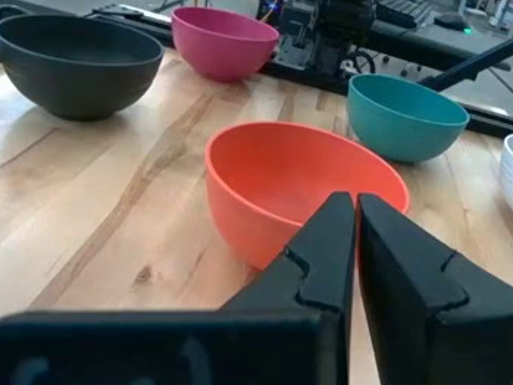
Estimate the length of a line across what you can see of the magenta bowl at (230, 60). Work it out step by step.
Actual span ≈ 12.0 cm
Opposite edges: (172, 36), (269, 55)
Span in the image = √((269 - 172)² + (55 - 36)²) = 99 px
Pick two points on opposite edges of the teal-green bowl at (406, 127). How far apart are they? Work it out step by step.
Actual span ≈ 12.5 cm
Opposite edges: (347, 103), (456, 139)
Span in the image = √((456 - 347)² + (139 - 103)²) = 115 px
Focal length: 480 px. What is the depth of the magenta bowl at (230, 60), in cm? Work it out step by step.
Distance = focal length · actual span / span in the image = 480 · 12.0 / 99 = 58.2 cm
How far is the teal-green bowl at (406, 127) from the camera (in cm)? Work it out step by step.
Distance = focal length · actual span / span in the image = 480 · 12.5 / 115 = 52.2 cm
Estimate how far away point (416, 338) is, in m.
0.06
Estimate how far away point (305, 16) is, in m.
0.73
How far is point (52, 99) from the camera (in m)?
0.43
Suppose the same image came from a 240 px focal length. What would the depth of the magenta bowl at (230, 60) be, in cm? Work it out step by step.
Distance = focal length · actual span / span in the image = 240 · 12.0 / 99 = 29.1 cm
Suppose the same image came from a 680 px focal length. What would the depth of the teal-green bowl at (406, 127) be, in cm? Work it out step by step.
Distance = focal length · actual span / span in the image = 680 · 12.5 / 115 = 73.9 cm
